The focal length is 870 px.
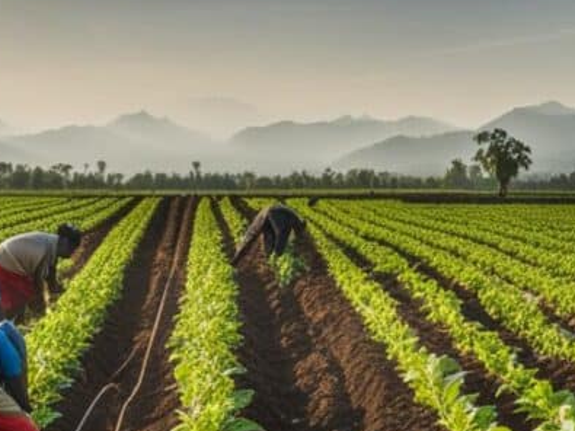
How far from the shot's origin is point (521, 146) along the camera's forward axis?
3168 inches

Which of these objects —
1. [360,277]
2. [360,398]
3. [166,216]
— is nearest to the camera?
[360,398]

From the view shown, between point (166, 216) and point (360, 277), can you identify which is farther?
point (166, 216)

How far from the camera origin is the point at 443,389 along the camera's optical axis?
7557 millimetres

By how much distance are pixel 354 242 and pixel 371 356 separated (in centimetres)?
1466

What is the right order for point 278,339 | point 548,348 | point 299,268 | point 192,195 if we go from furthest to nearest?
point 192,195, point 299,268, point 278,339, point 548,348

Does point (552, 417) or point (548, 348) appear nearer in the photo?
point (552, 417)

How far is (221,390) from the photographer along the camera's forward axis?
23.1 feet

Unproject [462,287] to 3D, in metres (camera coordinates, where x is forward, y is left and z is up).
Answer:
(16.84, -3.14, -1.37)

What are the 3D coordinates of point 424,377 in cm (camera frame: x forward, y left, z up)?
(805, -120, -147)

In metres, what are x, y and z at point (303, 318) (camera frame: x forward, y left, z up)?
(14.14, -0.24, -1.66)

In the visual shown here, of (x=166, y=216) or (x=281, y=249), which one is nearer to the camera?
(x=281, y=249)

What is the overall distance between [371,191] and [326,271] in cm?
6240

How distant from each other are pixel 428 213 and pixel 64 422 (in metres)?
38.0

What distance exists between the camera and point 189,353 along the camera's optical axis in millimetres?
8859

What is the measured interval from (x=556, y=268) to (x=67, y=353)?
560 inches

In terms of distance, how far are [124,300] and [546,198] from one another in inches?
2385

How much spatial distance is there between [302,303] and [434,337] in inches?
163

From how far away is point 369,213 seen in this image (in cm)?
4225

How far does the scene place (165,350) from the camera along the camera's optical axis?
11220mm

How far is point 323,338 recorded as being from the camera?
40.6 feet

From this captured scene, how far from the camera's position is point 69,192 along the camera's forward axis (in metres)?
77.5

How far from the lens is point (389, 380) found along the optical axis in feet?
29.6
